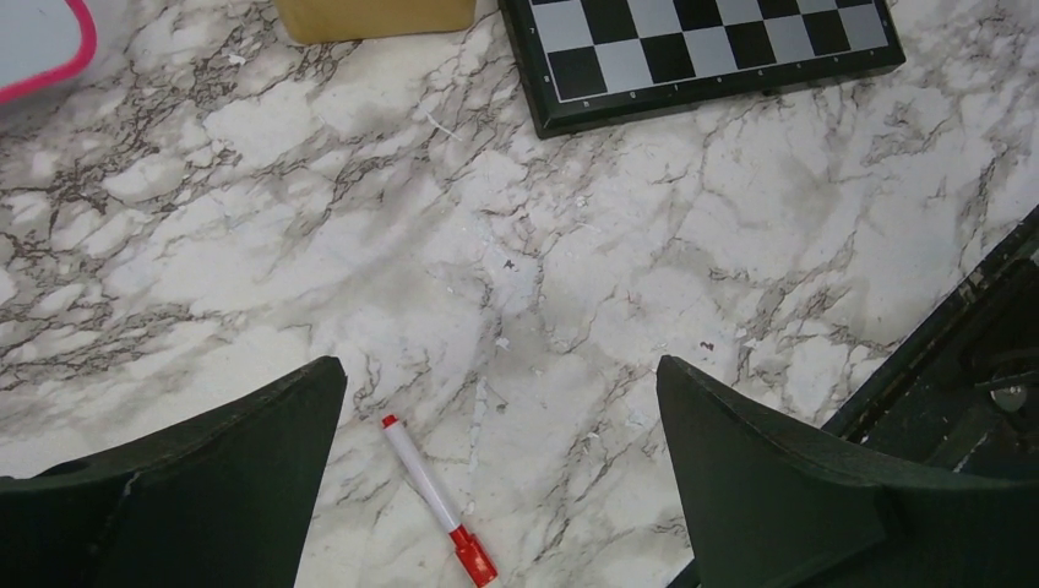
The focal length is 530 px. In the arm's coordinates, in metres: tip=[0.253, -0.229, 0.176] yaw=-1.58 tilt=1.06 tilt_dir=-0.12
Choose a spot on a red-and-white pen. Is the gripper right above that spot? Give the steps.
Red-and-white pen: pixel (478, 564)
Going straight down, the gripper lands at: (454, 381)
Gap right in the picture ≈ 0.015 m
Gap up in the picture ≈ -0.098 m
Picture right, in the arm's axes = (cos(yaw), sin(yaw)) = (cos(-1.58), sin(-1.58)) = (-0.009, -1.000)
Picture up, in the arm's axes = (-sin(yaw), cos(yaw)) = (1.000, -0.009)
Move = gap right · picture right + gap up · picture up = 0.015 · (-0.009, -1.000) + (-0.098) · (1.000, -0.009) = (-0.098, -0.014) m
Target = tip + move = (0.253, -0.229) + (-0.098, -0.014) = (0.155, -0.243) m
Distance to move = √((-0.098)² + (-0.014)²) = 0.099 m
Lined up (within 0.02 m)? 0.099 ≥ 0.02, so no
